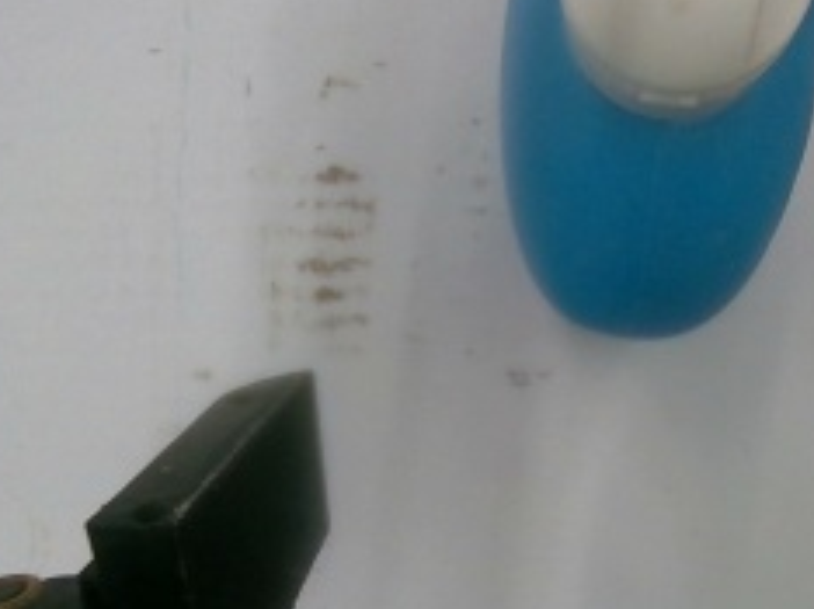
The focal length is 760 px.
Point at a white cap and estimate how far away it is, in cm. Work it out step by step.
Location: (680, 36)
Endpoints: (575, 46), (784, 46)
Apparent span = 784 - 575 = 209 px
Actual span ≈ 2.7 cm
Depth = focal length × actual span / apparent span = 760 × 2.7 / 209 = 9.8 cm
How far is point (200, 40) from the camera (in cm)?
28.3
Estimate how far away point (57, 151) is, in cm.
29.2
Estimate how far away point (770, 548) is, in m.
0.292
